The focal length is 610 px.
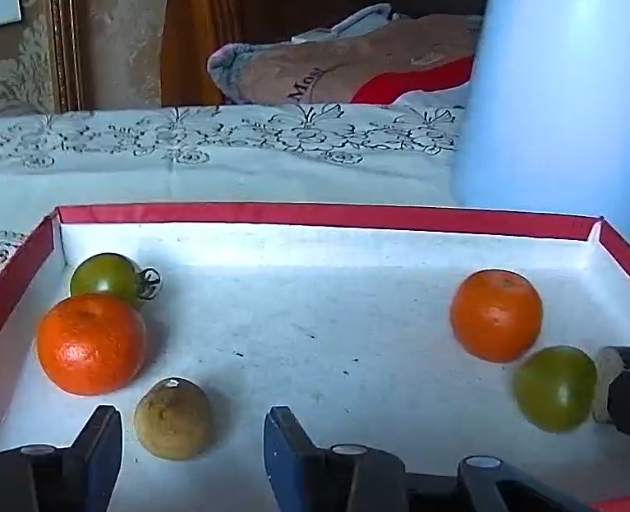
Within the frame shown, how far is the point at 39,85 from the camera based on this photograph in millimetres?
936

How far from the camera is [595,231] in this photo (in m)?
0.346

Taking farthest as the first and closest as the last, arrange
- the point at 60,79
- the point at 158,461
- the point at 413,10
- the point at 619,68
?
1. the point at 413,10
2. the point at 60,79
3. the point at 619,68
4. the point at 158,461

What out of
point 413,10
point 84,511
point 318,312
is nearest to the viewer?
point 84,511

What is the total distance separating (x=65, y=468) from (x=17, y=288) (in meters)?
0.181

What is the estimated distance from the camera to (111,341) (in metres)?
0.222

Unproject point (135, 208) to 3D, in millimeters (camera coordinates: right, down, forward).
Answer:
(-92, -25, 308)

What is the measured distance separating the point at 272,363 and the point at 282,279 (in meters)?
0.064

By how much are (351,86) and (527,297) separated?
0.848 meters

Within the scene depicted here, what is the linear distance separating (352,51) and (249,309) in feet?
3.312

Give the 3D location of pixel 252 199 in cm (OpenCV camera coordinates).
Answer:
(-4.1, -3.8, 40.8)

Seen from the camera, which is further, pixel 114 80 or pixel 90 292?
pixel 114 80

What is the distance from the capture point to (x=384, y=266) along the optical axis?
33.5cm

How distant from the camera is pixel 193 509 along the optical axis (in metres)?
0.193

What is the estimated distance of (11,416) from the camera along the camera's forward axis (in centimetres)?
21.5

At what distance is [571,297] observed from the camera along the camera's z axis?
329 mm

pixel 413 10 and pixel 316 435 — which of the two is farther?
pixel 413 10

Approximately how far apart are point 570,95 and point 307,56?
83.6 cm

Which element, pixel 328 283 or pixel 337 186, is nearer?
pixel 328 283

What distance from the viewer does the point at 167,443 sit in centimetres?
19.8

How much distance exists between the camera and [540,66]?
35.6 cm

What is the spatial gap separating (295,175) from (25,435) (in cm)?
28.7

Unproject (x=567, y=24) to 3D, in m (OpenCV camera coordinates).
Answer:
(0.160, -0.139, 0.338)
